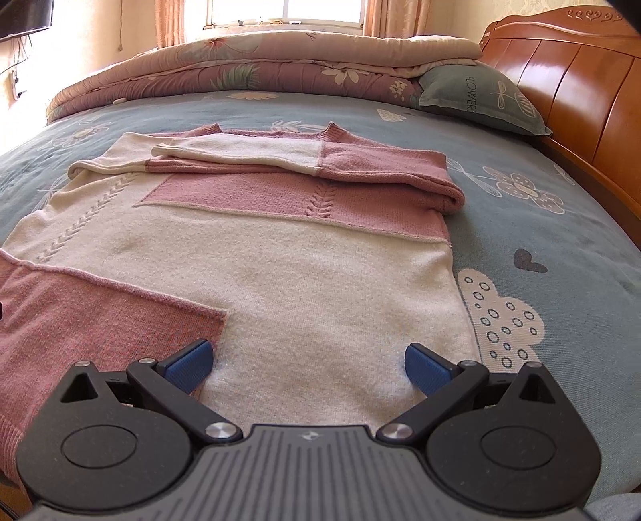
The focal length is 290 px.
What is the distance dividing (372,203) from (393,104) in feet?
2.498

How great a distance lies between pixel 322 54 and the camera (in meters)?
0.771

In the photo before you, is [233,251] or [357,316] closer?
[357,316]

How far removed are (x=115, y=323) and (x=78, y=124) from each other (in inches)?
34.97

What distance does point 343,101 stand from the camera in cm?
73.9

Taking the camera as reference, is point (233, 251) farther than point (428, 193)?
No

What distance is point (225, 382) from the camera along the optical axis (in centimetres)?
13.7

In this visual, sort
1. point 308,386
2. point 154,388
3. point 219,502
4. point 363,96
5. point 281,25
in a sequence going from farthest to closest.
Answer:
1. point 281,25
2. point 363,96
3. point 308,386
4. point 154,388
5. point 219,502

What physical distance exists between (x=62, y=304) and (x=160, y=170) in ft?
0.665

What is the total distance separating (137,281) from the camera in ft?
0.578

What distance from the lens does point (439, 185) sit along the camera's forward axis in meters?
0.257

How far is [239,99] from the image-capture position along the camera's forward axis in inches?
26.56

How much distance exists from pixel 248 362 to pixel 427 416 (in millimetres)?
104

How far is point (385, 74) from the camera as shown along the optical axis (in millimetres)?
790

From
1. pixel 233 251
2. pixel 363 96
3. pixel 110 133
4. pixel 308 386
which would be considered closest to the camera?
pixel 308 386

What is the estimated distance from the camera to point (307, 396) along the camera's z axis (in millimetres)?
135

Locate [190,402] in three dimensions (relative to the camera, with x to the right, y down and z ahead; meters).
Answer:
(-0.030, 0.032, 0.067)

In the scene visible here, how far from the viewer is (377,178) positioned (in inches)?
10.66

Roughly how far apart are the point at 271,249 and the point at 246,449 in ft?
0.556

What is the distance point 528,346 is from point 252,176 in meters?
0.286

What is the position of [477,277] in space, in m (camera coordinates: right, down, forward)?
(0.134, 0.001, 0.211)

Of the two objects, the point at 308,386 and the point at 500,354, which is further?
the point at 500,354

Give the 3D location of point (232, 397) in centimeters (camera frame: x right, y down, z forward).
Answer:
(-3.7, 5.8, 13.1)
